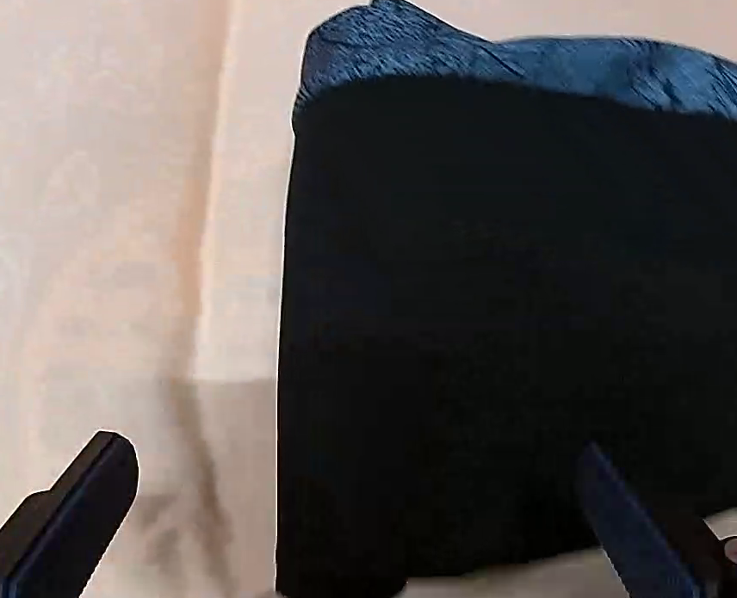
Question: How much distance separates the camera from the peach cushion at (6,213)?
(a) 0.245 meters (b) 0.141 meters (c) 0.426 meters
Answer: a

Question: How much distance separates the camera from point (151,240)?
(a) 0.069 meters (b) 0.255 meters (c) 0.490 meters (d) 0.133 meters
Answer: b

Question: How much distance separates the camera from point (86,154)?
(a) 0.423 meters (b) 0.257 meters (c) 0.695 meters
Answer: b

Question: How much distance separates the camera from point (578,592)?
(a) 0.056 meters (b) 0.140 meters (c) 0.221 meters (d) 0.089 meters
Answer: c

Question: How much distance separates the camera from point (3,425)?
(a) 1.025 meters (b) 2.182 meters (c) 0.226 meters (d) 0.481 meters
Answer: c

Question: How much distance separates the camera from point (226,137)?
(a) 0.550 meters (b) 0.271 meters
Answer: b

